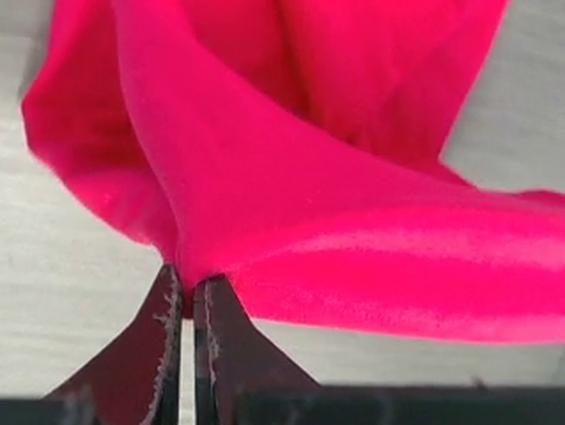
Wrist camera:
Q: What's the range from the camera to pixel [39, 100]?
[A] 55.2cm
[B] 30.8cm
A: [B]
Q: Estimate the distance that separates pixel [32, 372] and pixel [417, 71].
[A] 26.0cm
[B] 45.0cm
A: [A]
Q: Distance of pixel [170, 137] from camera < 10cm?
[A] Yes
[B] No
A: [B]
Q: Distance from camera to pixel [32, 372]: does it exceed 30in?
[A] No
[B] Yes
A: [A]
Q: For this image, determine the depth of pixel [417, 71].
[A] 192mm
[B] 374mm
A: [B]
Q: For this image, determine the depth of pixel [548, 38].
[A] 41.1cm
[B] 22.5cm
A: [A]
